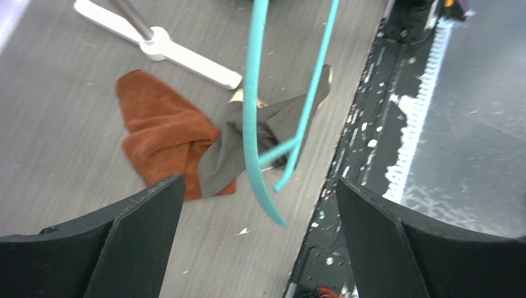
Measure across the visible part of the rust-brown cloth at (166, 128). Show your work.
True span ≈ 15.8 cm
Opposite edges: (137, 171), (187, 99)
Span in pixels = sqrt((187 - 137)^2 + (171 - 99)^2) = 88 px
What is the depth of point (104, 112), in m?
0.516
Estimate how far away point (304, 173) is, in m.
0.481
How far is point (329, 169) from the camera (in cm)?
48.3
